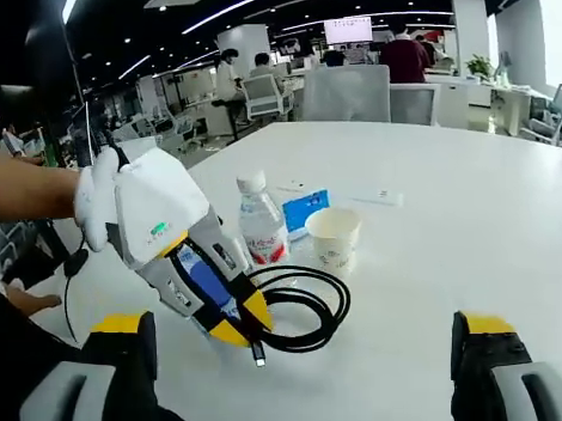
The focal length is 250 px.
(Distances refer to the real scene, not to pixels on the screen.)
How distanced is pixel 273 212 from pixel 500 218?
454 mm

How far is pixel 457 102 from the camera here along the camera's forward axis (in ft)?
6.896

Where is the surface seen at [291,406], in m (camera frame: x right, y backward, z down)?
(0.007, -0.218, 0.216)

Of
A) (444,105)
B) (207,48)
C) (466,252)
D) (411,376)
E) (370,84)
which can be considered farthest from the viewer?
(207,48)

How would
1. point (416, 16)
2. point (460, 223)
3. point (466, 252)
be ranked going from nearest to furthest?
point (466, 252)
point (460, 223)
point (416, 16)

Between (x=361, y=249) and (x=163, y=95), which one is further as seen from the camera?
(x=163, y=95)

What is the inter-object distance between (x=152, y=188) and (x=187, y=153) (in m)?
4.386

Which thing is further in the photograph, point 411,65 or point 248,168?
point 411,65

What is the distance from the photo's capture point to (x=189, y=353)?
0.297 meters

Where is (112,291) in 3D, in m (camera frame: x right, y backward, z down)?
(-0.352, -0.423, 0.169)

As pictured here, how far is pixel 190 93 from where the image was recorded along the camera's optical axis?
18.232 ft

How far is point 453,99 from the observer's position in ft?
6.897

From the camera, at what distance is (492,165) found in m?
0.540

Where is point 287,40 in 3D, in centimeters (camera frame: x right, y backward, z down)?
(5.8, -310.5, -249.0)

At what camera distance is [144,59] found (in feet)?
15.577

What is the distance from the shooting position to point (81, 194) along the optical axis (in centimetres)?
11.1

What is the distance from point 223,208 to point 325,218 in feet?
1.073

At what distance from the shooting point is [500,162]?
549mm

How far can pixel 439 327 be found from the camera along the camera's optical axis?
250mm

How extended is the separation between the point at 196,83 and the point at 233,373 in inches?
259.73

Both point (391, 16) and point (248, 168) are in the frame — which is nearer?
point (248, 168)

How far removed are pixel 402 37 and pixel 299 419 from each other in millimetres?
3364

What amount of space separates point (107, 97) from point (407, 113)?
6.606 m
